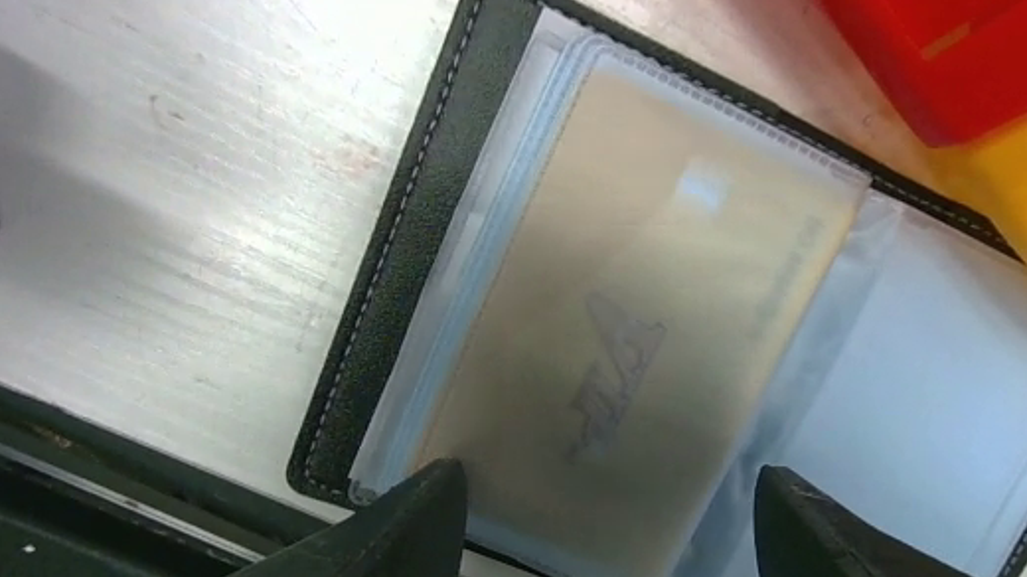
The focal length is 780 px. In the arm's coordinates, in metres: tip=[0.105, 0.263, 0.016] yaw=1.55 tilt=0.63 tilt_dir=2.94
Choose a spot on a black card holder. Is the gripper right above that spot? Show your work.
Black card holder: pixel (502, 6)
Going straight down, the gripper lands at: (607, 473)
Offset right in the image ≈ -0.018 m
Offset up in the image ≈ 0.085 m
Image right, in the arm's axes = (cos(yaw), sin(yaw)) = (cos(1.55), sin(1.55)) = (0.021, 1.000)
Image up, in the arm's axes = (-sin(yaw), cos(yaw)) = (-1.000, 0.021)
Move = offset right × image right + offset up × image up = -0.018 × (0.021, 1.000) + 0.085 × (-1.000, 0.021) = (-0.085, -0.016) m
Target = tip + move = (0.105, 0.263) + (-0.085, -0.016) = (0.020, 0.247) m
Length of the move = √((-0.085)² + (-0.016)²) = 0.086 m
Lined up (within 0.02 m)? 0.086 ≥ 0.02, so no
